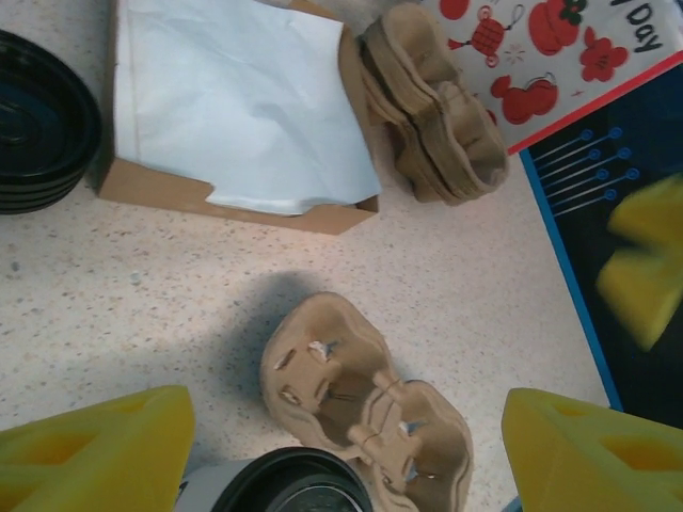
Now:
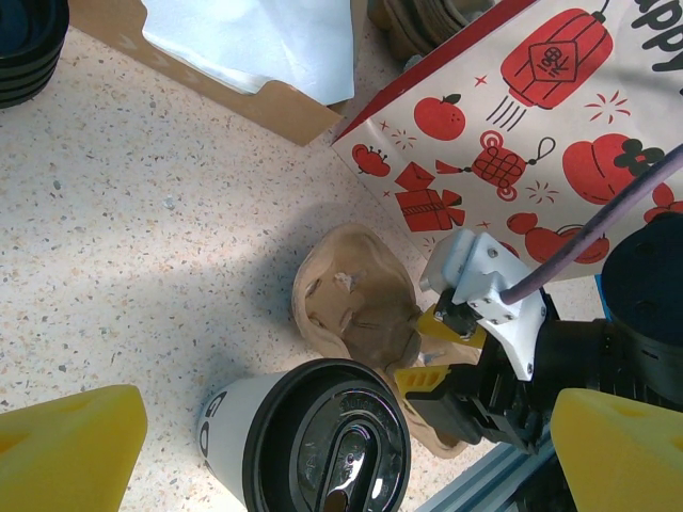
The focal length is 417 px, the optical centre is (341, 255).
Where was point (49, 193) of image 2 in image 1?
[5, 275]
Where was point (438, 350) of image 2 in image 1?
[421, 419]
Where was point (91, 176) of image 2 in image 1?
[52, 255]
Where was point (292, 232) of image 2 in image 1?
[265, 301]
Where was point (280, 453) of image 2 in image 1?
out of view
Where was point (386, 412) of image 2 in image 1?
[352, 507]
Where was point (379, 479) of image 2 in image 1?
out of view
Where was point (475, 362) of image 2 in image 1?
[460, 430]
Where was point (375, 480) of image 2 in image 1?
out of view
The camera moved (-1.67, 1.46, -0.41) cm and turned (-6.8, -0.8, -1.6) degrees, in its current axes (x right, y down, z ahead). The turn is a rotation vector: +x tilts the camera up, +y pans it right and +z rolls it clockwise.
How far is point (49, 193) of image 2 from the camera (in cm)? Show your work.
Same point in image 1: (5, 275)
Lens distortion: small
Without the rotation = (5, 275) rotated by (6.8, 0.8, 1.6) degrees = (14, 216)
Parallax in x = 14 − 49 = -35 px
Pixels from centre = 14 − 341 = -327 px
Depth = (focal length × move right − pixels from centre × move ahead) / parallax = (417 × (-1.67) − (-327) × (-0.41)) / (-35) = (-696.39 − 134.07) / (-35) = -830.46 / (-35) = 23.7 cm
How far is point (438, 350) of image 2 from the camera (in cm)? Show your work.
Same point in image 1: (421, 419)
Lens distortion: small
Without the rotation = (421, 419) rotated by (6.8, 0.8, 1.6) degrees = (420, 367)
Parallax in x = 420 − 438 = -18 px
Pixels from centre = 420 − 341 = 79 px
Depth = (focal length × move right − pixels from centre × move ahead) / parallax = (417 × (-1.67) − 79 × (-0.41)) / (-18) = (-696.39 − (-32.39)) / (-18) = -664 / (-18) = 36.9 cm
